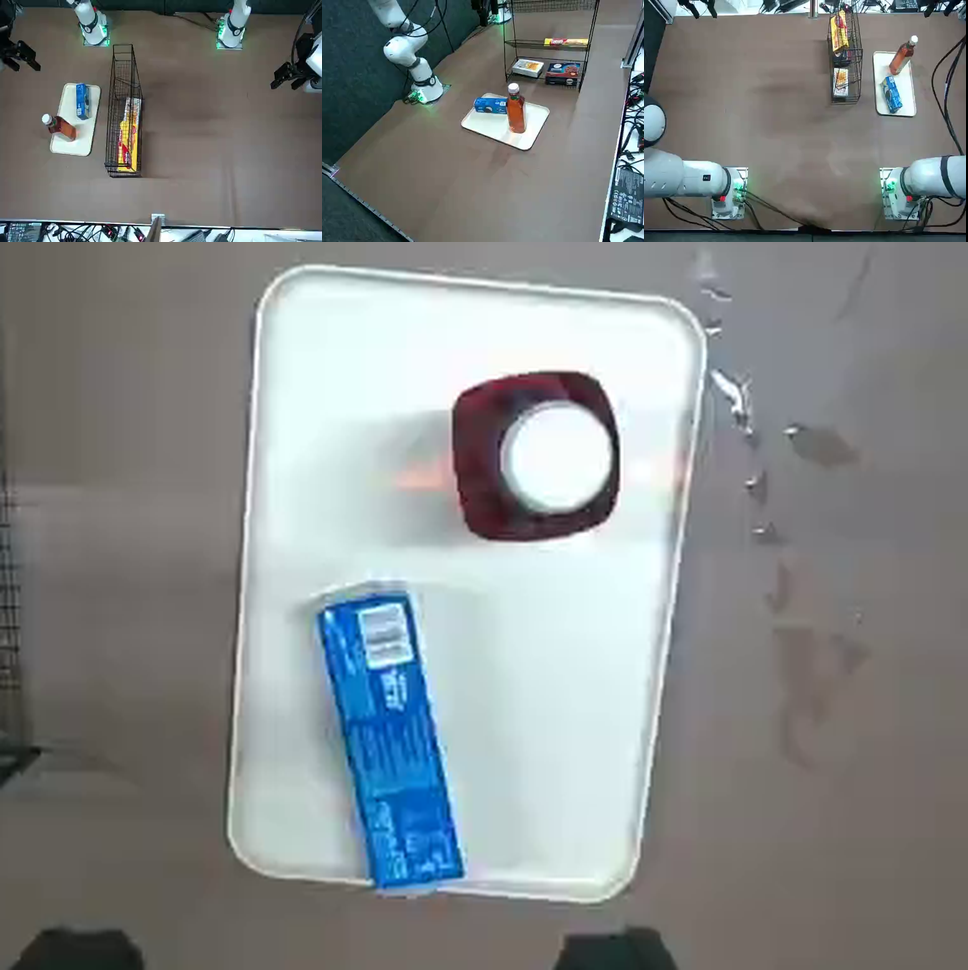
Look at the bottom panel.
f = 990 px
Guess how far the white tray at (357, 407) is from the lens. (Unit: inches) around 23.2 in
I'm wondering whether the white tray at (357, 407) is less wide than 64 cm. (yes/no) yes
